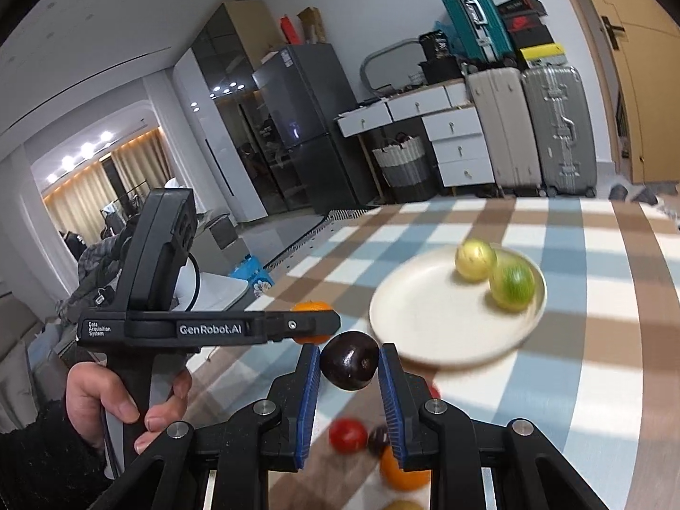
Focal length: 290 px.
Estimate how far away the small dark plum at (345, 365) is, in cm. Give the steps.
True span: about 2.6 cm
Edge pixels: (336, 385), (362, 332)
Span in the image = sqrt((362 - 336)^2 + (385 - 332)^2) = 59 px
Depth = focal length * true span / span in the image = 290 * 2.6 / 59 = 12.8 cm
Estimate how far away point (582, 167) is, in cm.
109.0
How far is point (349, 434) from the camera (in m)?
0.20
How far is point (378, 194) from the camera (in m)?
2.35
